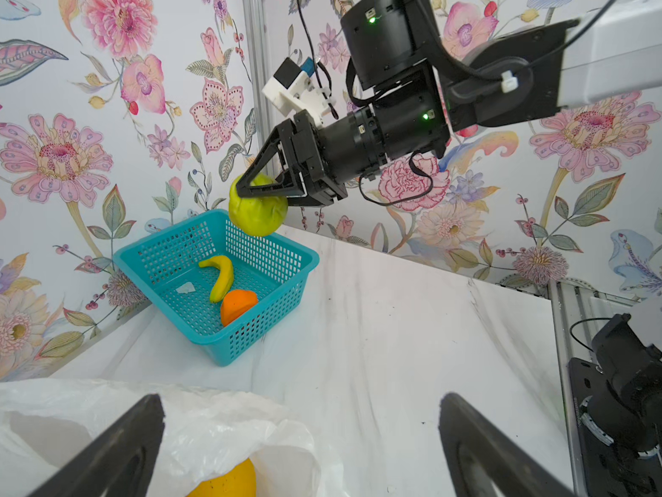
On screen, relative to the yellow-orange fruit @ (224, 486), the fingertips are higher.
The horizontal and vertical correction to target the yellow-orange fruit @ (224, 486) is 74 millimetres to the left and 237 millimetres down.
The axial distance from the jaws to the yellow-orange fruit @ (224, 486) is 94 millimetres.
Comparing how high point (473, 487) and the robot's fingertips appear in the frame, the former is lower.
